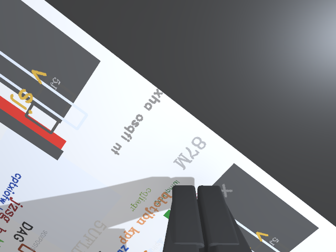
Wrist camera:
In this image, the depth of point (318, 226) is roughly 11.8 cm.
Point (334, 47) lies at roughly 9.3 cm from the camera.
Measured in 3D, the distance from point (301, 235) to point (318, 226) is 1.0 cm.
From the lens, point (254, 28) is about 9.2 cm away.
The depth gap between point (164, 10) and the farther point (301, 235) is 2.9 cm.
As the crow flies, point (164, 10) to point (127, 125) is 5.2 cm.
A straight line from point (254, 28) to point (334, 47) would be 3.4 cm long.
